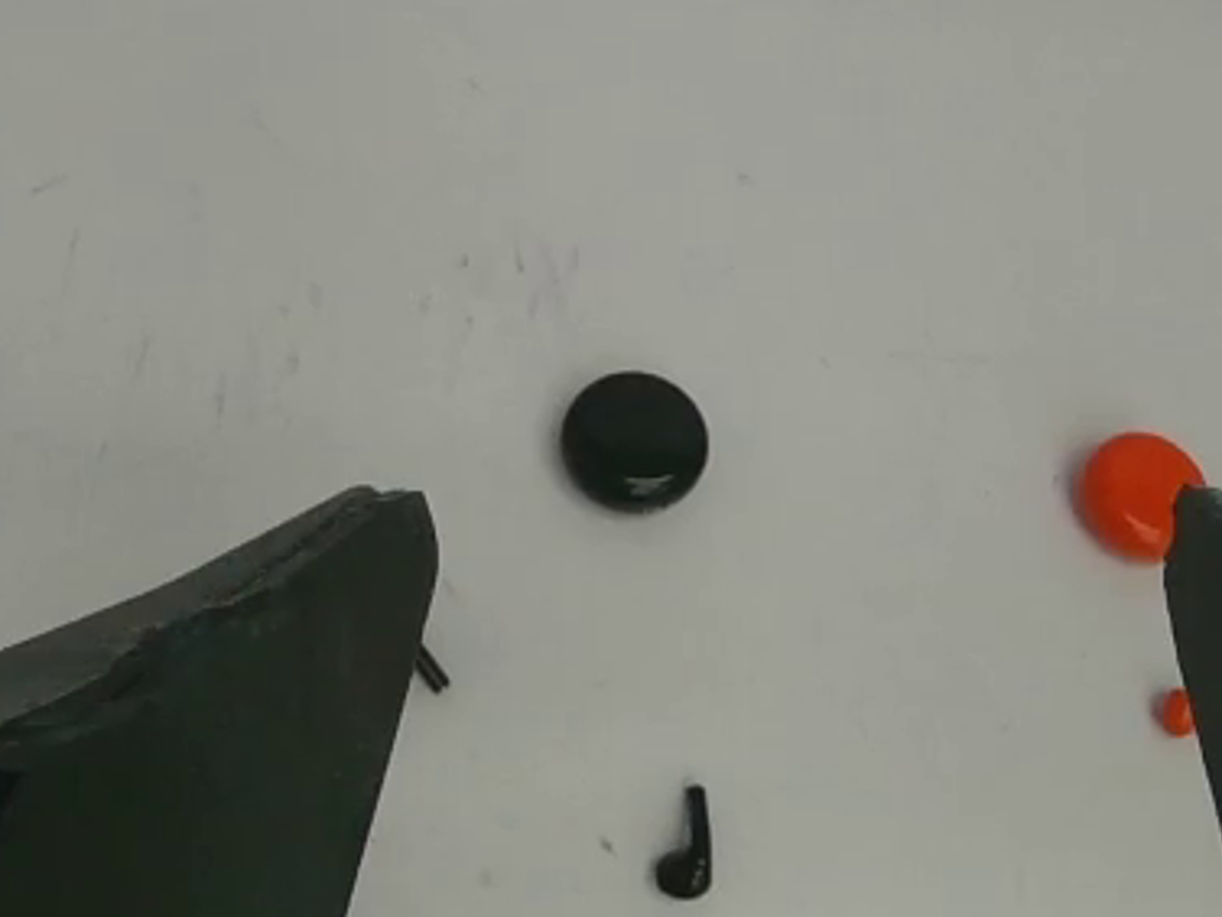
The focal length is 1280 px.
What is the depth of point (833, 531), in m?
0.438
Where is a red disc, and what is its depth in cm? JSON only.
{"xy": [1135, 476], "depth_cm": 46.1}
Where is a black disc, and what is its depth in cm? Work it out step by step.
Position in the image: (632, 427)
Edges: (563, 442), (706, 442)
Apparent span = 706 − 563 = 143 px
Actual span ≈ 4.7 cm
Distance = focal length × actual span ÷ apparent span = 1280 × 4.7 ÷ 143 = 42.1 cm
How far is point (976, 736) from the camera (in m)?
0.414
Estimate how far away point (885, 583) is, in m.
0.433
